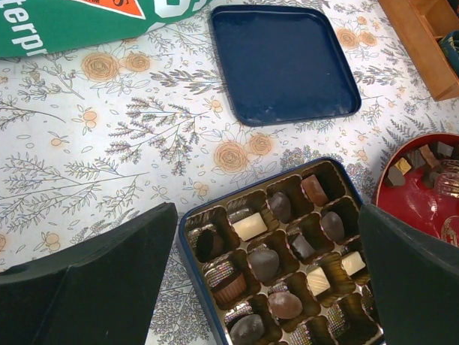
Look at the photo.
If the red plate at [430, 211] were picked up and set down at the chocolate at [285, 304], it would have traveled across the image to the left.
Along the image's vertical axis, the red plate at [430, 211] is displaced from the chocolate at [285, 304] in this direction: up.
